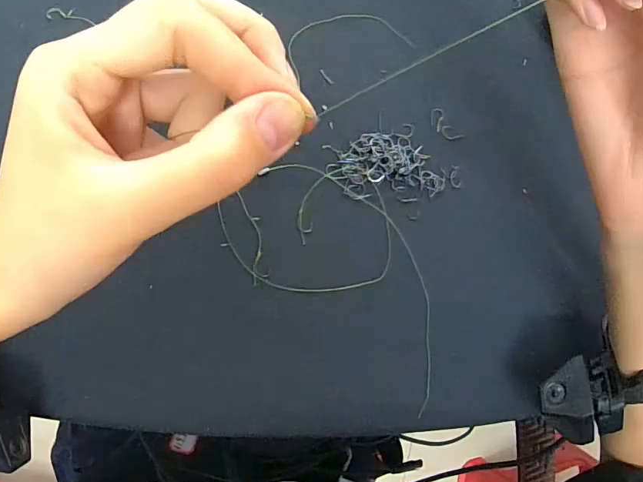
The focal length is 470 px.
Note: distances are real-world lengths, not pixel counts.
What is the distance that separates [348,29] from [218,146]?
0.562ft

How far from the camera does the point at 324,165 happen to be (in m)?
0.236

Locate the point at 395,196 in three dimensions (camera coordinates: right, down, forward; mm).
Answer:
(39, -22, 242)

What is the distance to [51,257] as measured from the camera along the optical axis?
0.112 metres

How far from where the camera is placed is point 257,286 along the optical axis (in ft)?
0.720

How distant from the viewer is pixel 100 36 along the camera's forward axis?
0.104 m

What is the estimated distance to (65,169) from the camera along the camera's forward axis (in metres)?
0.106

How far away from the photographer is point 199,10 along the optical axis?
0.367 feet

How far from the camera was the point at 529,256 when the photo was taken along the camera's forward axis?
25.7cm

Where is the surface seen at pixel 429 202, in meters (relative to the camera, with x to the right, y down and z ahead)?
(0.058, -0.019, 0.247)

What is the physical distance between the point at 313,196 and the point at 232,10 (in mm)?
121

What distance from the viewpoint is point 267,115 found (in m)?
0.113

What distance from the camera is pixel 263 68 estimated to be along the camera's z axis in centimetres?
11.7

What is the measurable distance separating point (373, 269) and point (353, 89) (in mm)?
94

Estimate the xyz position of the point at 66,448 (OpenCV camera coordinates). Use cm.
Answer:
(-25.3, 22.7, 41.0)
